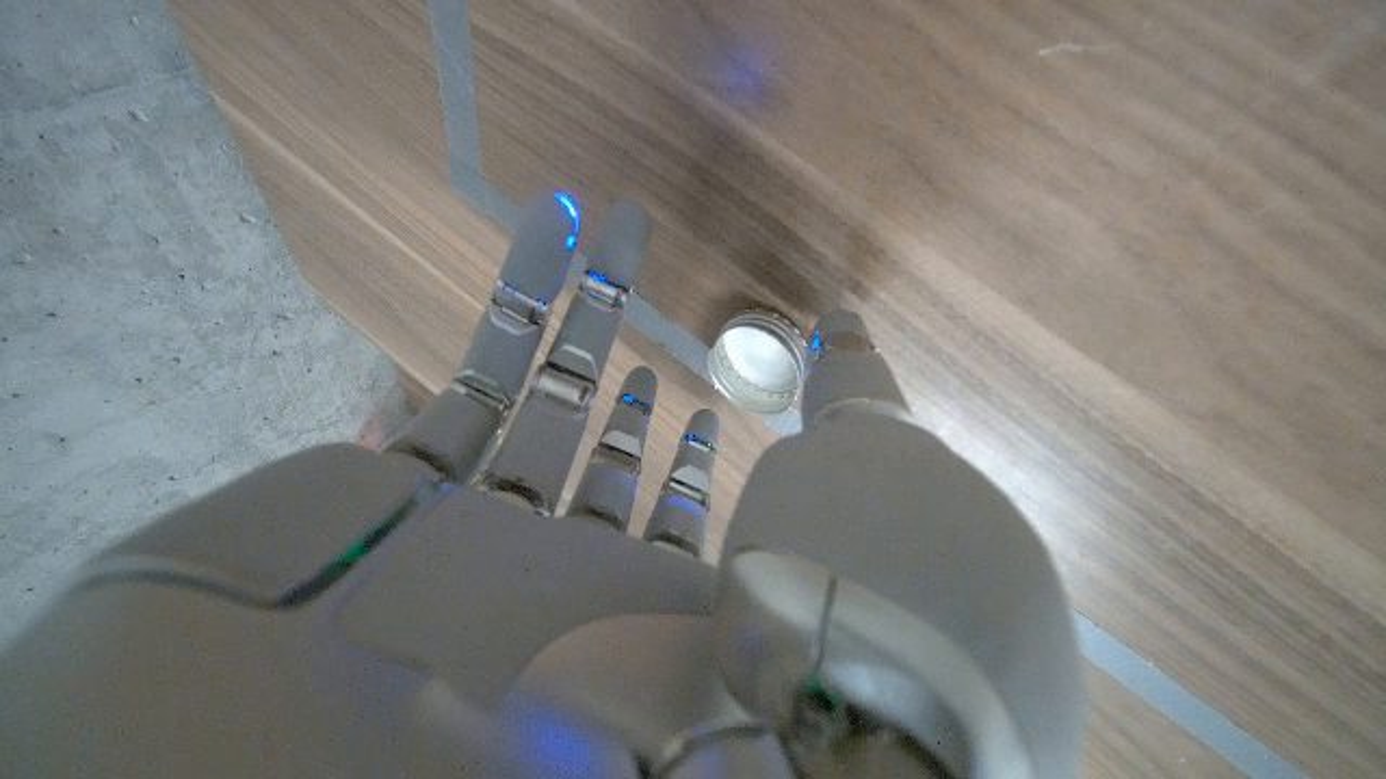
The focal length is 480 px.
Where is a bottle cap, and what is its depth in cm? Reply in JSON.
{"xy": [754, 364], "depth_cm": 18.6}
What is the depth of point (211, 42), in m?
0.272
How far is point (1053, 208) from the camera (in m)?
0.112
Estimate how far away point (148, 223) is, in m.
0.327
